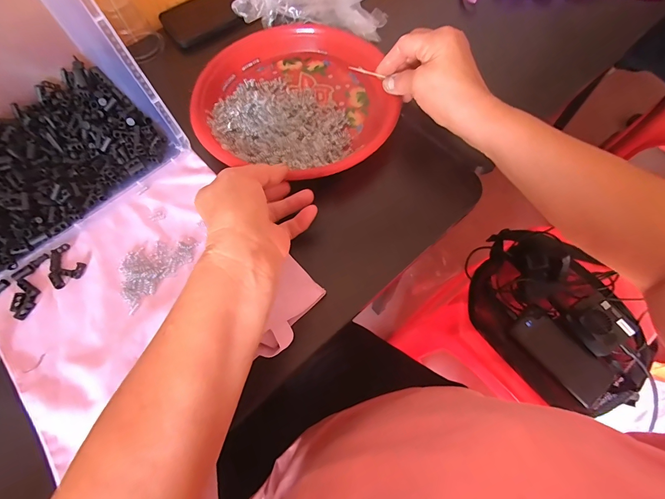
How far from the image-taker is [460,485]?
0.692 ft

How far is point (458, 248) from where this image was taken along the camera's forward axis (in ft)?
3.657

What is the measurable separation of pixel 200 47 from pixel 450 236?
906 millimetres

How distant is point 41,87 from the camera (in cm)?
38.8

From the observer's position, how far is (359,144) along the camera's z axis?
0.393m

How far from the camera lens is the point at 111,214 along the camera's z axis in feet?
1.244

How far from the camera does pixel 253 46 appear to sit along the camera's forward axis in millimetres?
455

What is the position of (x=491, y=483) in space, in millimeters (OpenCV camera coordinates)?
(94, 138, 203)

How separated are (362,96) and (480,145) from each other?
0.167 metres

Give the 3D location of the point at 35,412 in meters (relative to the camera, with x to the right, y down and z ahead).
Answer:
(-0.255, 0.140, 0.296)

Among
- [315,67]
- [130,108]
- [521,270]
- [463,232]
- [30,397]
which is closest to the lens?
[30,397]

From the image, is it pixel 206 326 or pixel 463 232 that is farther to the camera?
pixel 463 232

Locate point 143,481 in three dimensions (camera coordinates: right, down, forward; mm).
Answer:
(-102, 125, 185)

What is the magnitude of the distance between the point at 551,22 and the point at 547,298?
1.406 feet

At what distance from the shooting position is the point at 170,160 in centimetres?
39.9

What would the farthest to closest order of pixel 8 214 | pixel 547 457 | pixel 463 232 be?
pixel 463 232 → pixel 8 214 → pixel 547 457

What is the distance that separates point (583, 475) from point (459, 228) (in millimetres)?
1030

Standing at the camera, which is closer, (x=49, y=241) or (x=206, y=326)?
(x=206, y=326)

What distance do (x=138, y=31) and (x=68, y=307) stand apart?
1.261 ft

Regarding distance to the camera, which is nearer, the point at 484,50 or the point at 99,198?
the point at 99,198

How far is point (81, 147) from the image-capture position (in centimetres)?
39.4

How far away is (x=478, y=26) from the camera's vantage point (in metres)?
0.523

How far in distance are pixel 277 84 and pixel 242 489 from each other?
54.9 cm
